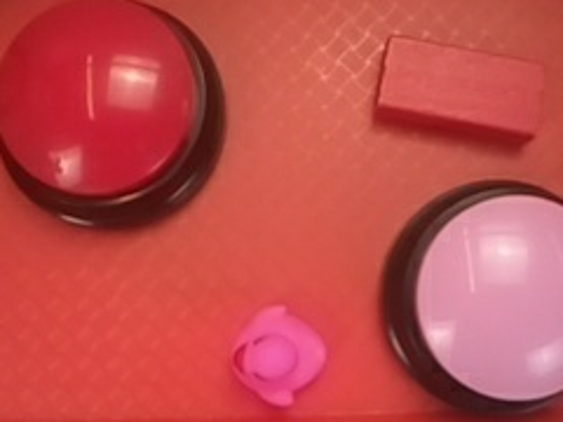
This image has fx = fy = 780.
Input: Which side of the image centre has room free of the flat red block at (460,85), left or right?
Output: left
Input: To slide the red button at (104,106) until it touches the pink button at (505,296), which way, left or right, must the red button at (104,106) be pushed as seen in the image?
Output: right
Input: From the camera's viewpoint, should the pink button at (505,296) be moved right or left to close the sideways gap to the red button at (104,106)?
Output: left
